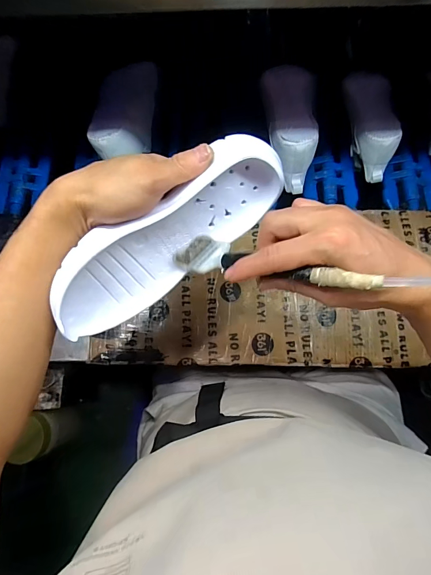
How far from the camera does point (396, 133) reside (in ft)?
1.811

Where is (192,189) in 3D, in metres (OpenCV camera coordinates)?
(-0.020, -0.083, 0.298)

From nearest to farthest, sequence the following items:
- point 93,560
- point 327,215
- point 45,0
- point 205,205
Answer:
point 93,560 → point 327,215 → point 205,205 → point 45,0

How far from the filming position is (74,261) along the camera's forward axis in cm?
28.6

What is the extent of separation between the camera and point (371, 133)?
22.17 inches

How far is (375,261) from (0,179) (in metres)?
0.677

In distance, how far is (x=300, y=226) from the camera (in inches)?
10.66

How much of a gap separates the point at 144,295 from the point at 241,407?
175 mm

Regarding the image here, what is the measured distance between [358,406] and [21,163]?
0.729m

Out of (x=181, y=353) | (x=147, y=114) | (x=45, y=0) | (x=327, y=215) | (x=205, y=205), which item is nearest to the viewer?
(x=327, y=215)

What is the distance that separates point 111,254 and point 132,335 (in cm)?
25.0

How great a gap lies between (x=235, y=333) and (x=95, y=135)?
1.218 ft

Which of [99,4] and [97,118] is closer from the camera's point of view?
[97,118]

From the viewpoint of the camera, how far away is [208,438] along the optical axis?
0.323 meters

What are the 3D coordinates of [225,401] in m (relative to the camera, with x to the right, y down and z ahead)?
(0.012, 0.138, 0.424)

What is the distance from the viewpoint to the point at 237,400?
1.394 feet

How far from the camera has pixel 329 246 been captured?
0.810ft

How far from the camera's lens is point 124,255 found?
316mm

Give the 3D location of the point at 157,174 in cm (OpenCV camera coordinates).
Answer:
(-4.6, -8.9, 27.6)

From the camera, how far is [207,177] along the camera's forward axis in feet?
0.977

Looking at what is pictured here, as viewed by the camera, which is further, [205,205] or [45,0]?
[45,0]

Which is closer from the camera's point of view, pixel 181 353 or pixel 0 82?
pixel 181 353

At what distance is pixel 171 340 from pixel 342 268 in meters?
0.334
